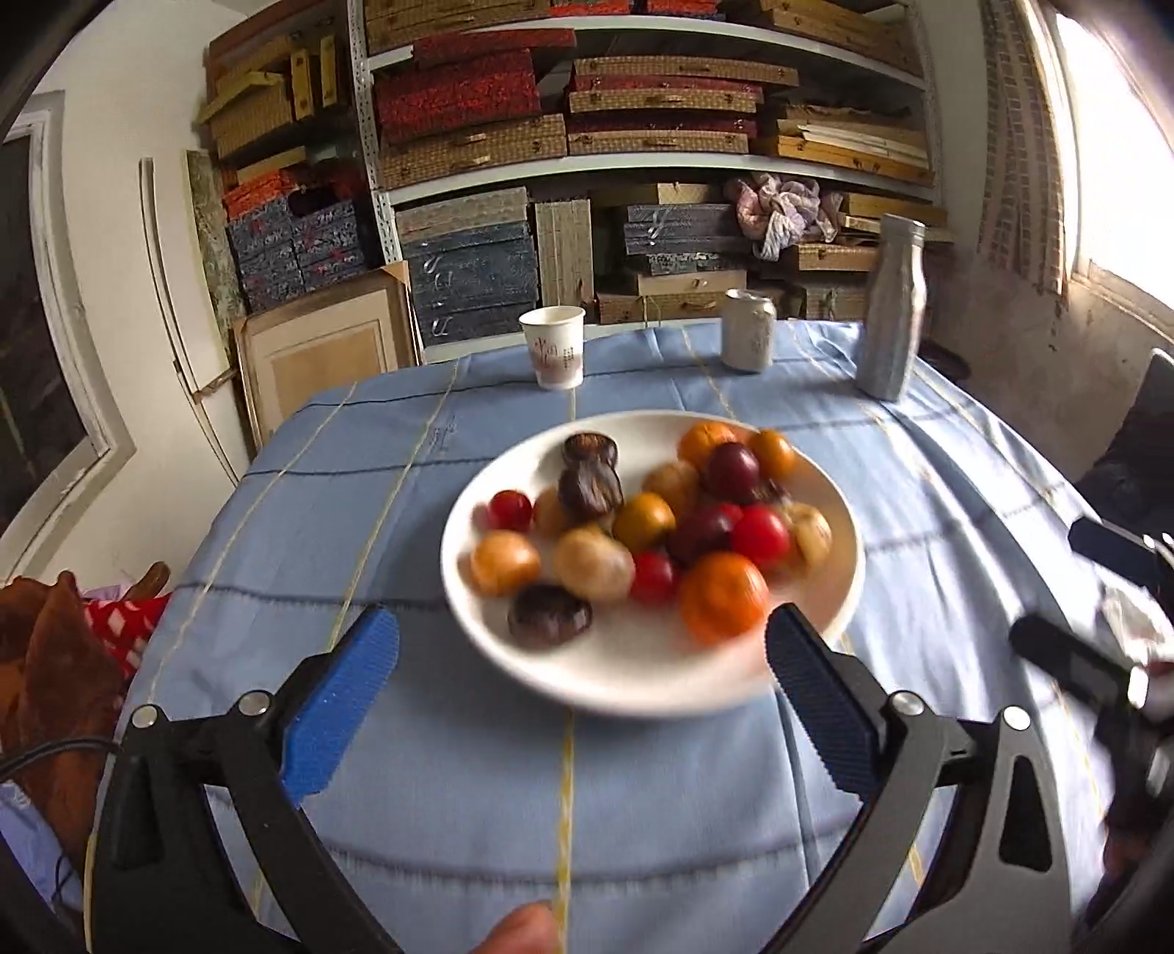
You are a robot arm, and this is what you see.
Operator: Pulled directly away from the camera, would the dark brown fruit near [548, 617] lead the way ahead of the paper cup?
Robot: no
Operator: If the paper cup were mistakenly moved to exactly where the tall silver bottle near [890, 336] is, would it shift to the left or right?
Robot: right
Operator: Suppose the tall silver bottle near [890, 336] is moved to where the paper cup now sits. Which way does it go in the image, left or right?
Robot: left
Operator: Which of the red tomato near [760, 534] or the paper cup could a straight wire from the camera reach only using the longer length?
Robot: the paper cup
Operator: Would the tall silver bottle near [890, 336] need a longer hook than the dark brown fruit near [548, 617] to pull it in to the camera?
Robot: yes
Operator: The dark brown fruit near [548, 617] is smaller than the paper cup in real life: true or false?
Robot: true
